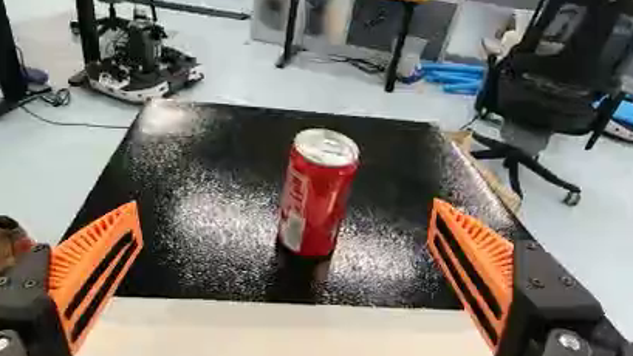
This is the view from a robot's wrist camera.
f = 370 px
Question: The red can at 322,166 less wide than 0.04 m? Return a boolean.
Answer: False

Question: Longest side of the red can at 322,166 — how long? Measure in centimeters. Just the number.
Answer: 12.0

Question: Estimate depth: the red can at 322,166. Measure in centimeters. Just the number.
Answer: 29.8

